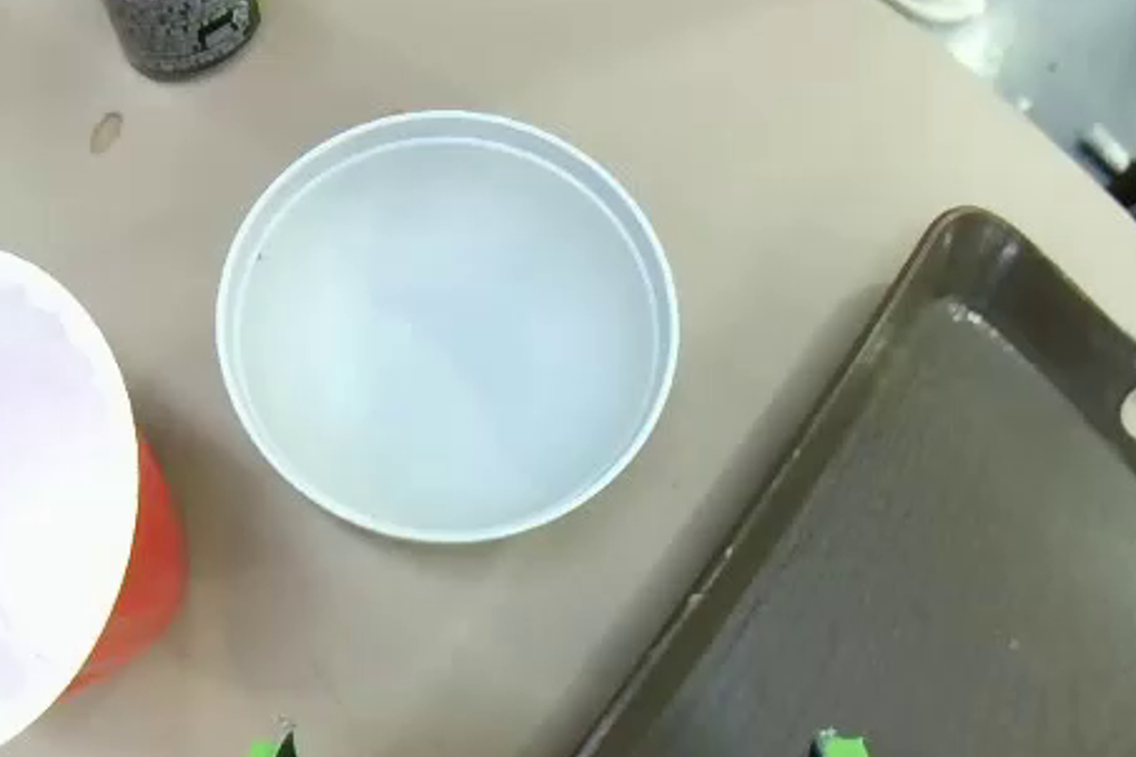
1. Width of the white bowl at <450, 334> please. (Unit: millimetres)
113 mm, roughly.
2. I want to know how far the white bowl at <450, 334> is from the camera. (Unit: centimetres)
That's 26.2 cm.
